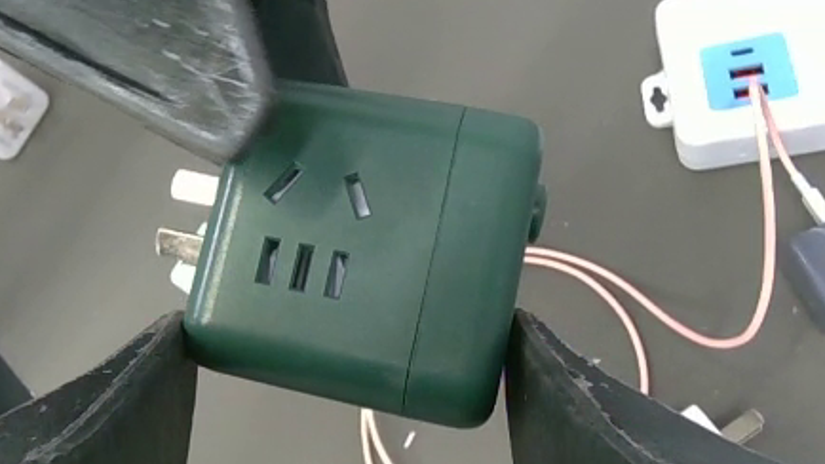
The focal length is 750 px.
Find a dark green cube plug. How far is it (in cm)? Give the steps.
Position in the image: (375, 223)
Endpoints: (213, 208), (518, 280)
Span in pixels = sqrt((518 - 213)^2 + (280 - 208)^2) = 313 px
Actual span: about 5.5 cm
Distance = focal length * actual span / span in pixels = 750 * 5.5 / 313 = 13.2 cm
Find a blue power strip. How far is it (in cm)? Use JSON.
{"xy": [759, 59], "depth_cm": 31.2}
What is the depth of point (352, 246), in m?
0.13
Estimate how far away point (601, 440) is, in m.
0.09
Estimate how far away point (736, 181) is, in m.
0.33
